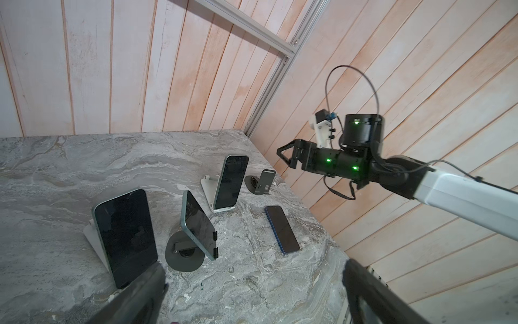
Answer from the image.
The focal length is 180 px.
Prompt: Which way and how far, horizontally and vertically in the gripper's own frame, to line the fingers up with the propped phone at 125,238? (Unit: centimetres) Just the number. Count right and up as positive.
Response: (-19.9, -13.2)

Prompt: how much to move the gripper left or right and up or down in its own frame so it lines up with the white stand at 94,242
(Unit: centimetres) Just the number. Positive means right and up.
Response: (-27.8, -16.5)

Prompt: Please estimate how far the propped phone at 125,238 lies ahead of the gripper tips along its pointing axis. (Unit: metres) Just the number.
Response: 0.148

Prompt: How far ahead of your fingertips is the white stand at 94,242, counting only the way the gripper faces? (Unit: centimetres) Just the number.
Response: 17.1

